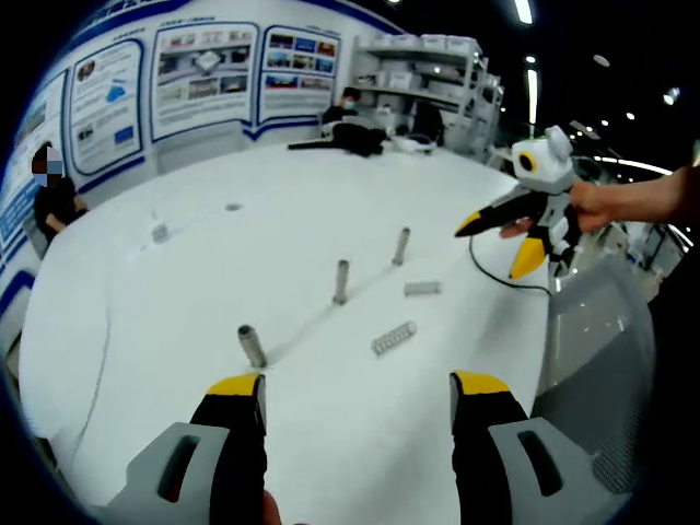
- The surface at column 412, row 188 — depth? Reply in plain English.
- The distance from the camera to the surface at column 412, row 188 is 62.4cm.
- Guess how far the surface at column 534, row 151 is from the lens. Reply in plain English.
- The image puts the surface at column 534, row 151 at a depth of 18.1cm.
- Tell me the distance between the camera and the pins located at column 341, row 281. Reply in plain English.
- Seen from the camera, the pins located at column 341, row 281 lie at a depth of 24.8cm.
